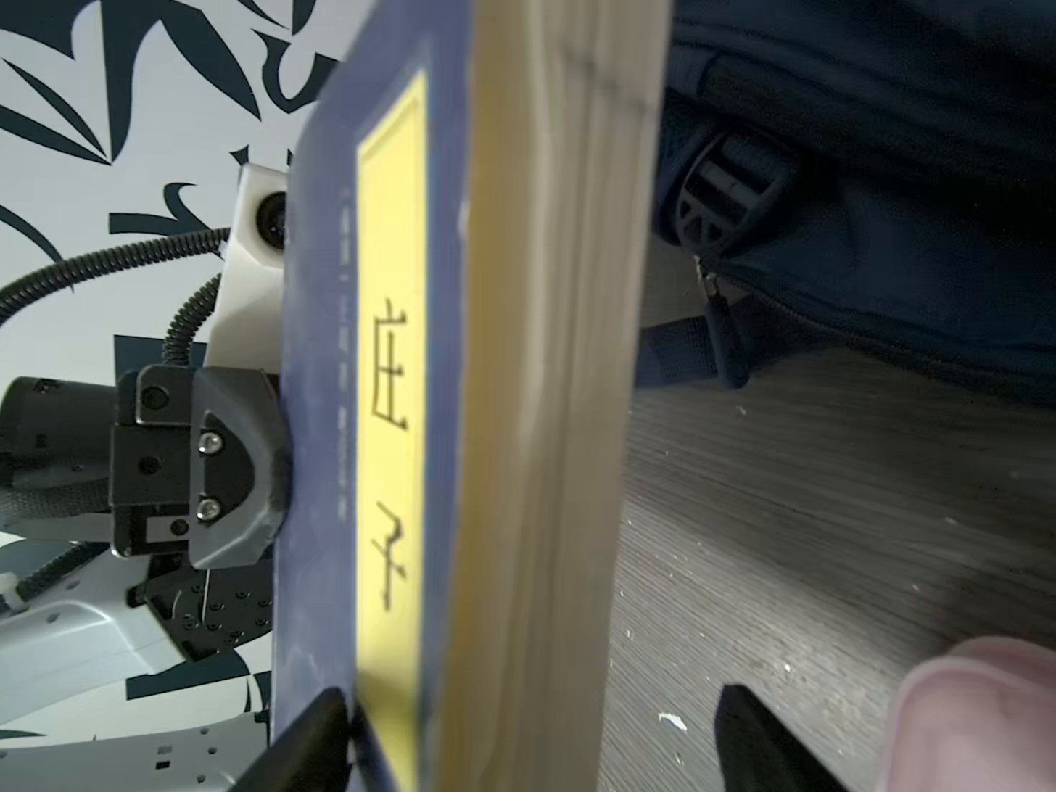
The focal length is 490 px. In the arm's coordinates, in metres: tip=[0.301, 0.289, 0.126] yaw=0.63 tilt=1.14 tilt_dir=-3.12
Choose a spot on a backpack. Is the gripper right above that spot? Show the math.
Backpack: pixel (966, 178)
Spot straight below the gripper: (857, 628)
Offset right in the picture ≈ 0.045 m
Offset up in the picture ≈ 0.099 m
Picture right, in the arm's axes = (cos(yaw), sin(yaw)) = (cos(0.63), sin(0.63)) = (0.808, 0.589)
Picture up, in the arm's axes = (-sin(yaw), cos(yaw)) = (-0.589, 0.808)
Move = offset right × picture right + offset up × picture up = 0.045 × (0.808, 0.589) + 0.099 × (-0.589, 0.808) = (-0.022, 0.106) m
Goal = tip + move = (0.301, 0.289) + (-0.022, 0.106) = (0.279, 0.395) m
Distance to move = √((-0.022)² + 0.106²) = 0.108 m
Lined up (within 0.02 m)? 0.108 ≥ 0.02, so no
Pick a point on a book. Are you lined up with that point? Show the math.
Book: pixel (473, 194)
Spot straight below the gripper: (857, 628)
Offset right in the picture ≈ 0.038 m (measured parallel to the ground, though from here the point appears left of the landing spot)
Offset up in the picture ≈ 0.070 m
Picture right, in the arm's axes = (cos(yaw), sin(yaw)) = (cos(0.63), sin(0.63)) = (0.808, 0.589)
Picture up, in the arm's axes = (-sin(yaw), cos(yaw)) = (-0.589, 0.808)
Move = offset right × picture right + offset up × picture up = 0.038 × (0.808, 0.589) + 0.070 × (-0.589, 0.808) = (-0.011, 0.079) m
Goal = tip + move = (0.301, 0.289) + (-0.011, 0.079) = (0.290, 0.368) m
Distance to move = √((-0.011)² + 0.079²) = 0.080 m
Lined up (within 0.02 m)? 0.080 ≥ 0.02, so no
